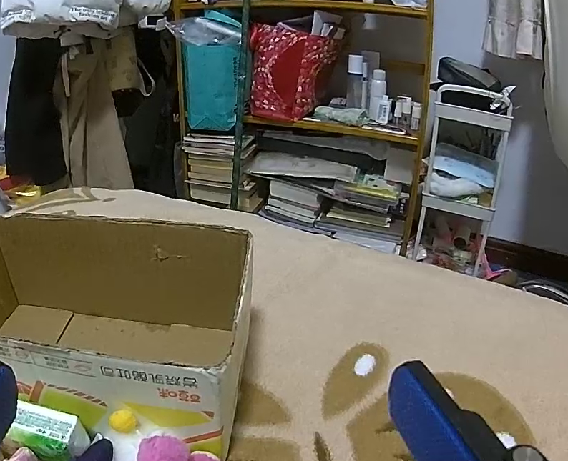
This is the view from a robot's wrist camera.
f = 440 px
> Estimate the camera's range to the green tissue pack seen at (45, 428). Measure in cm. Reply in plain English.
That's 22.6 cm.
> How distant is the green tissue pack seen at (45, 428) from the cluttered wooden shelf seen at (306, 106) (cm)? Reply in plain English.
My estimate is 104.1 cm.
> Could you tell me how far apart the empty open cardboard box seen at (91, 357) and point (1, 272) really are (cm)? Reply in plain English.
Estimated: 21.4 cm.
> Distance from camera: which is greater, the cluttered wooden shelf seen at (306, 106) or the empty open cardboard box seen at (91, 357)? Reply in plain English.
The cluttered wooden shelf is the farther one.
> What's the distance from my viewpoint to point (503, 427) (cm)? Reply in plain English.
30.7 cm or so.
> Report the depth value at point (386, 229). Measure in cm. Reply in plain English.
About 121.1 cm from the camera.
> I'd like the distance from the camera to point (148, 4). Measure in cm. Reply in plain English.
Approximately 99.9 cm.
